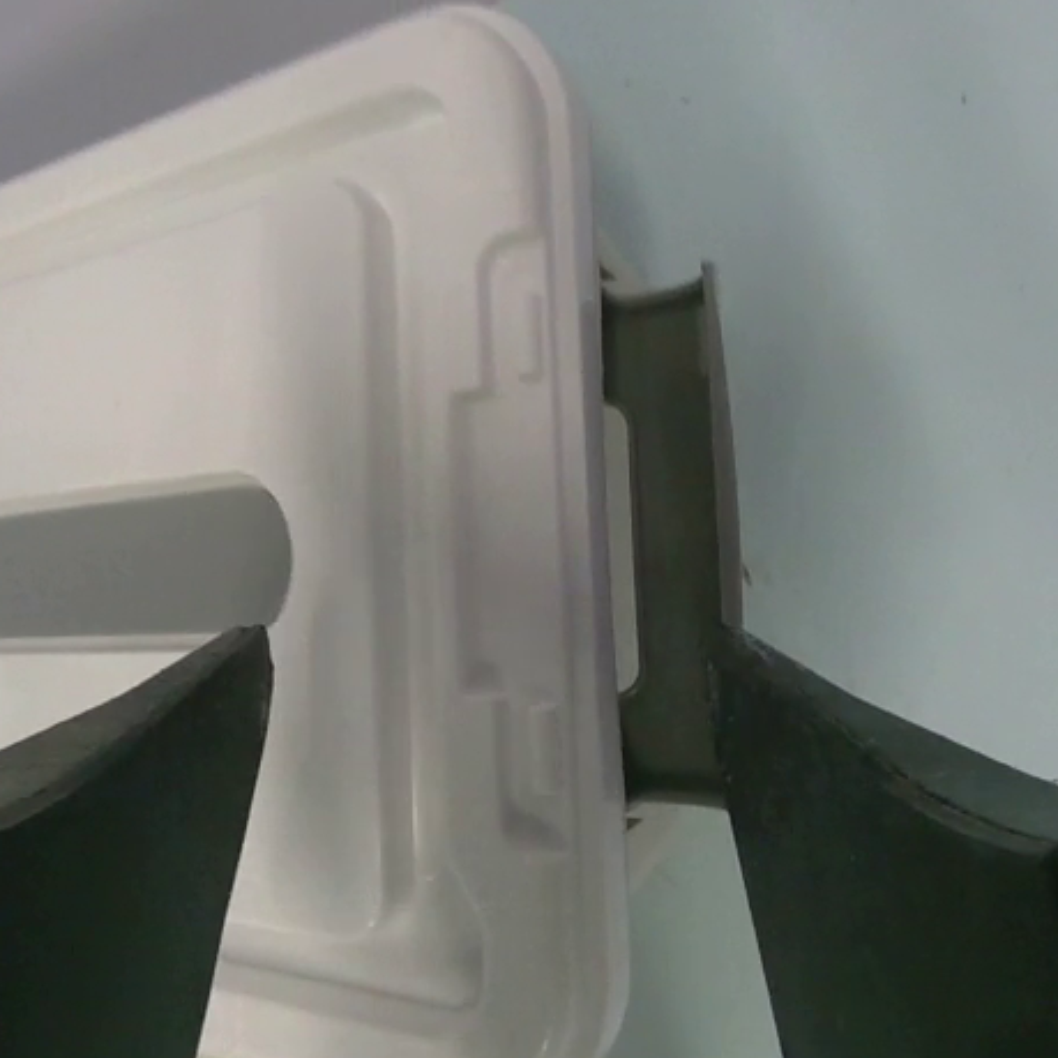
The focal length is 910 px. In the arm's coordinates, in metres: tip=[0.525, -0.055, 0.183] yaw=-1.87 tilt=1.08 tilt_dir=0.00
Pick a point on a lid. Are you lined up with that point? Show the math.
Lid: pixel (247, 365)
Going straight down, the gripper lands at: (527, 647)
Gap right in the picture: about -0.066 m
Gap up in the picture: about 0.062 m
Picture right, in the arm's axes = (cos(yaw), sin(yaw)) = (cos(-1.87), sin(-1.87)) = (-0.295, -0.956)
Picture up, in the arm's axes = (-sin(yaw), cos(yaw)) = (0.956, -0.295)
Move = gap right * picture right + gap up * picture up = -0.066 * (-0.295, -0.956) + 0.062 * (0.956, -0.295) = (0.079, 0.045) m
New position = tip + move = (0.525, -0.055) + (0.079, 0.045) = (0.604, -0.010) m
Distance to move = sqrt(0.079^2 + 0.045^2) = 0.091 m
Lined up (within 0.02 m)? 0.091 >= 0.02, so no
